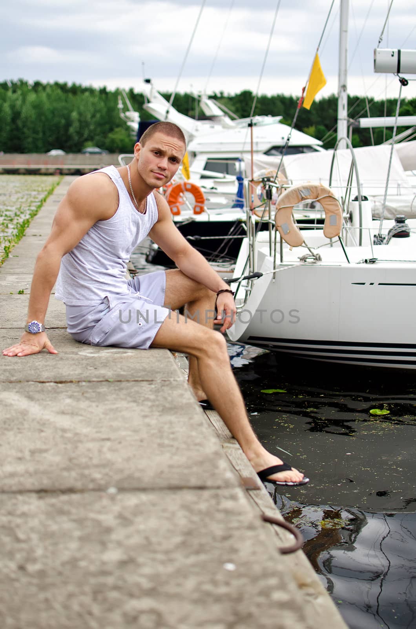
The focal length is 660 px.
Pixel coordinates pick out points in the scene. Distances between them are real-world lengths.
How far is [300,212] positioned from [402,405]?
5576 millimetres

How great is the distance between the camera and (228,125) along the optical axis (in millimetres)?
19453

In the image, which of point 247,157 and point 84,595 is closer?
point 84,595

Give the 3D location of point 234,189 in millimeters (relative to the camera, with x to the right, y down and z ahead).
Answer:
(651, -3016, 15906)

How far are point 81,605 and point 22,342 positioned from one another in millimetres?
2120

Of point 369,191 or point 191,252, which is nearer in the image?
point 191,252

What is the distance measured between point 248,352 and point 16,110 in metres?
79.6

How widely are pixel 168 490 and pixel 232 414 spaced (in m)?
1.18

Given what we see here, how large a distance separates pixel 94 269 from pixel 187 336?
0.67 meters

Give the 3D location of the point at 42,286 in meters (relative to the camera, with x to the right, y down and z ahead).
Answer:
(-0.82, -0.14, 3.26)

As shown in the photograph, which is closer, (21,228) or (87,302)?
(87,302)

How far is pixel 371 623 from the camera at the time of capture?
2.68 meters

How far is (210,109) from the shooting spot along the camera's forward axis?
21.5 m

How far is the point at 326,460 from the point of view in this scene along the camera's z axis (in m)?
4.43

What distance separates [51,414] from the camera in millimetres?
2543

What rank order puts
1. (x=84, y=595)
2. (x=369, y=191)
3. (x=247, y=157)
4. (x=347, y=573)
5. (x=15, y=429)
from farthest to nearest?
1. (x=247, y=157)
2. (x=369, y=191)
3. (x=347, y=573)
4. (x=15, y=429)
5. (x=84, y=595)

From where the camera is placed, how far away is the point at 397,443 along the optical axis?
15.4 ft

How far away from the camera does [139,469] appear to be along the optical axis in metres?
2.05

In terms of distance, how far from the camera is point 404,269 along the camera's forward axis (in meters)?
5.33

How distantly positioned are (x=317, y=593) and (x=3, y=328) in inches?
113

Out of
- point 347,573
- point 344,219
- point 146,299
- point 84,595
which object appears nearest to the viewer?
point 84,595

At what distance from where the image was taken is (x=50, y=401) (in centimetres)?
269

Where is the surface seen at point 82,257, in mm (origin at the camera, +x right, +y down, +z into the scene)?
(-661, -298, 3451)
